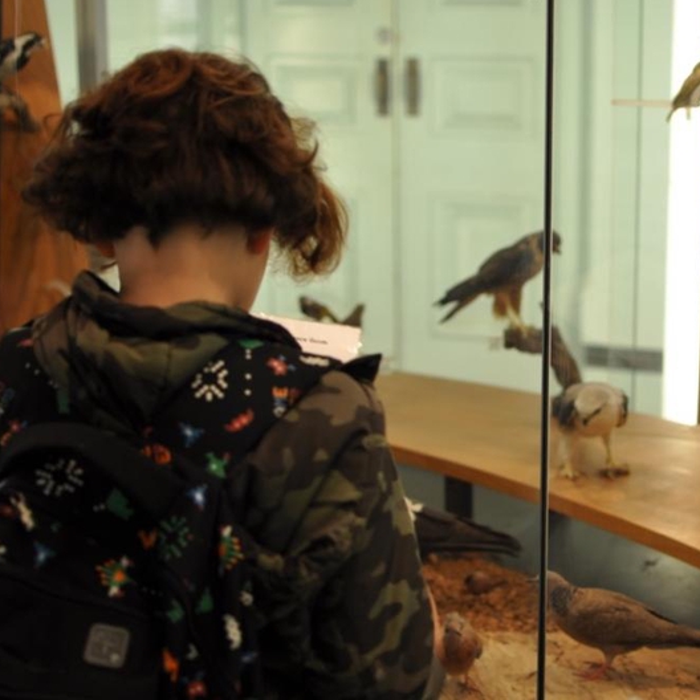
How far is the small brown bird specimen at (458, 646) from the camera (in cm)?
168.8
